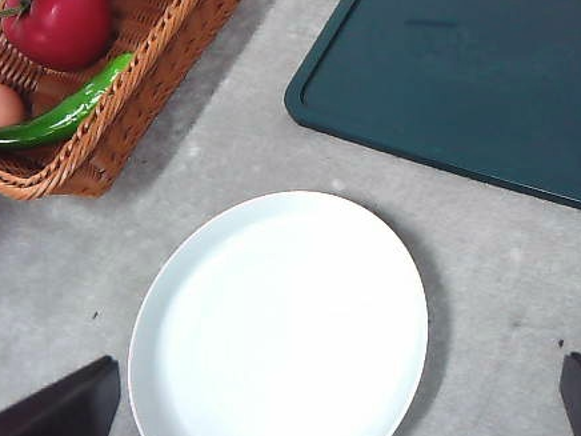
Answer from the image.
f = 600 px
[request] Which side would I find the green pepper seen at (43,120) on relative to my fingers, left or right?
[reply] left
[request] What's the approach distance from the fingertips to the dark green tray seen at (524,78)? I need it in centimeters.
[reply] 29.3
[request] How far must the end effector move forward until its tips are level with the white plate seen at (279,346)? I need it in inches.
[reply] 8.0
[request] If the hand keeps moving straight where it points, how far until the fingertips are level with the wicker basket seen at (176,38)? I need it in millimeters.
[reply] 372
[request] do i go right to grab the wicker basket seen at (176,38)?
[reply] No
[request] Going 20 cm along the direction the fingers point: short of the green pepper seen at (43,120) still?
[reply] Yes
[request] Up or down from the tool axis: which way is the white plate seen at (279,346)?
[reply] down
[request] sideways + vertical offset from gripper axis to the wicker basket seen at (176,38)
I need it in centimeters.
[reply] left by 12.3 / up by 4.3
